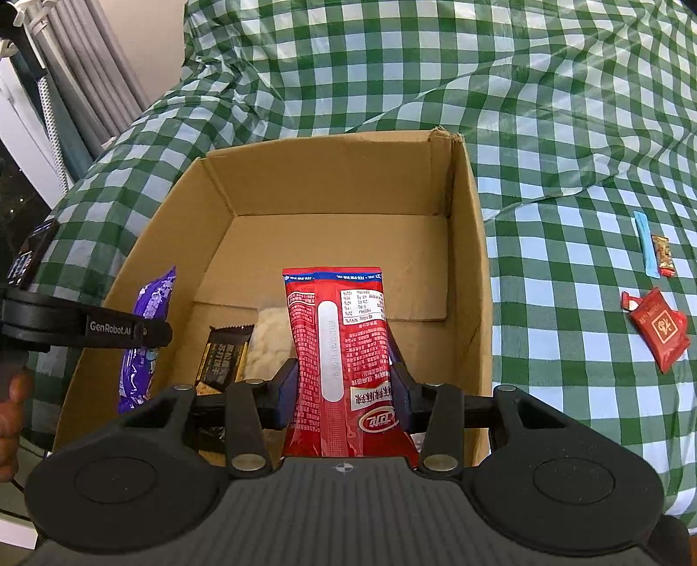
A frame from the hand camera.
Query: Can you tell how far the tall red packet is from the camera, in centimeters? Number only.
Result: 15.6
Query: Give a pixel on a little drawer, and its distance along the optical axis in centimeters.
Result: not found
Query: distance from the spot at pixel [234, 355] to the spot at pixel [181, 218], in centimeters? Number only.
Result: 15.3
